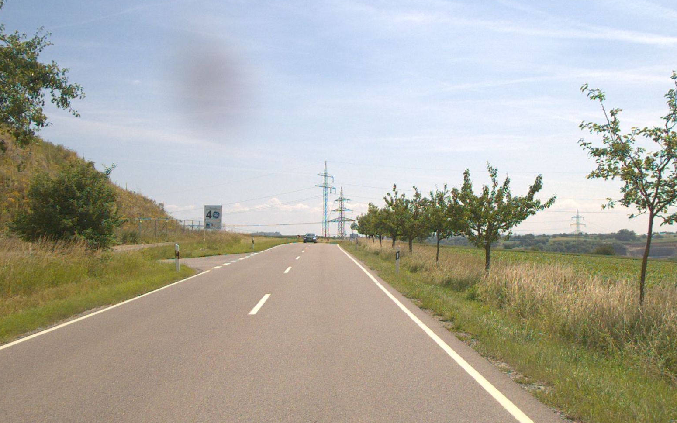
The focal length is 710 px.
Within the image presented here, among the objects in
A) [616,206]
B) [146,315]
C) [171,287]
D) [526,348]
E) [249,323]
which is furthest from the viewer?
[171,287]

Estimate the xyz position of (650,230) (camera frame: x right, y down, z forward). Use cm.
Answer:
(557, 32, 1259)

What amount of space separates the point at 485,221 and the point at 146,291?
10.7 metres

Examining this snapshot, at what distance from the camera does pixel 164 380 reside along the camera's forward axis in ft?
23.7

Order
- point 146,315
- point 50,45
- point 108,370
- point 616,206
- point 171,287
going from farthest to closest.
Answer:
point 171,287 > point 50,45 > point 616,206 > point 146,315 > point 108,370

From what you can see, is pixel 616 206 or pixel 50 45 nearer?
pixel 616 206

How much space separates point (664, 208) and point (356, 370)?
812 cm

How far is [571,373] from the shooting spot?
298 inches

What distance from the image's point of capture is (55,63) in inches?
550

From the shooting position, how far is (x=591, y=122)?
41.1 ft

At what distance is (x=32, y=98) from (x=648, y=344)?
11350 mm

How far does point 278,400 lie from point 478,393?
1.95 metres

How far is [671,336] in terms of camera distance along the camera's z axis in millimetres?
9294

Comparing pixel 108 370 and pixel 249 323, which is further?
pixel 249 323

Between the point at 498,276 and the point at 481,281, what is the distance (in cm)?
241

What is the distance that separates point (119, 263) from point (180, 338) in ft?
49.0

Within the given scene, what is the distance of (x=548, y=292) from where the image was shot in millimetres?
14880

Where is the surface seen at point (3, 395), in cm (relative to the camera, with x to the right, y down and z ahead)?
(-318, 166, 666)

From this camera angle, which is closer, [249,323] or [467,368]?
[467,368]

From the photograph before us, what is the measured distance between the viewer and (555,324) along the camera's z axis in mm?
13116

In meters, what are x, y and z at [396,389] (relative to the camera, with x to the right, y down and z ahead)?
(0.57, 1.67, 6.91)

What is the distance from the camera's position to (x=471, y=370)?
796cm

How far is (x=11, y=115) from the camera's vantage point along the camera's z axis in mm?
12499
